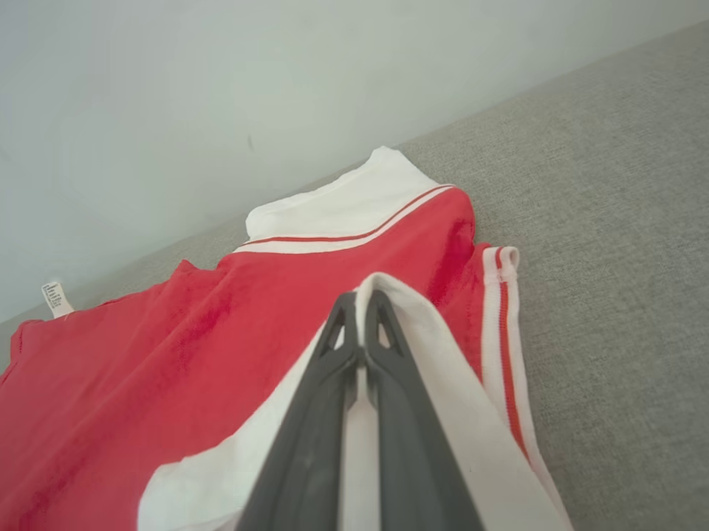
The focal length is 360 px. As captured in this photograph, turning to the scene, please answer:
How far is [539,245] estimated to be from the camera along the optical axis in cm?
16.5

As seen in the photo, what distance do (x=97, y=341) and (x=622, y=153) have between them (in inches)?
15.31

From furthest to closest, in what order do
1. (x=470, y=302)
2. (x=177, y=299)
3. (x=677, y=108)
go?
(x=177, y=299), (x=677, y=108), (x=470, y=302)

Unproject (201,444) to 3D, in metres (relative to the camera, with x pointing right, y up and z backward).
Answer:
(-0.076, -0.088, -0.175)

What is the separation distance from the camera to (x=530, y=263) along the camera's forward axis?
161 millimetres

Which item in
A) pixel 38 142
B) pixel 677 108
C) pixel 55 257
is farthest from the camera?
pixel 55 257

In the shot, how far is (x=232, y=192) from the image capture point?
49.2 centimetres

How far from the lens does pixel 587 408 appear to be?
114 millimetres

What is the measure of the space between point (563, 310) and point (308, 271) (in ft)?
0.47

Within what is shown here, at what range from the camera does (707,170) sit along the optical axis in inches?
5.99

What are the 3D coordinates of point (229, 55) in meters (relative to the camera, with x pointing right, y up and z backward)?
(-0.126, 0.212, -0.385)

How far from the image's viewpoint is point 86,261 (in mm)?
577

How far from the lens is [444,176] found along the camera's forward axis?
23.7 centimetres

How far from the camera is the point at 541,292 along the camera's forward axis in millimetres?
149

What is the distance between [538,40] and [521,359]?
370mm

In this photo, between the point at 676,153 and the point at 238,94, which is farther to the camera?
the point at 238,94

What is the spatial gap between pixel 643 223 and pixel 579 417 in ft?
0.30

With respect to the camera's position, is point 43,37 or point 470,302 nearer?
point 470,302

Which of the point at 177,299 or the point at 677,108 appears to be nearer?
the point at 677,108

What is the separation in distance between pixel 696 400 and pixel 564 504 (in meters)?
0.05

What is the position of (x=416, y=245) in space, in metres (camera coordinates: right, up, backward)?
(0.032, 0.010, -0.184)

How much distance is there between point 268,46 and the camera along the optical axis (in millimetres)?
379

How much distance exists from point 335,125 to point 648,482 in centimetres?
41.8
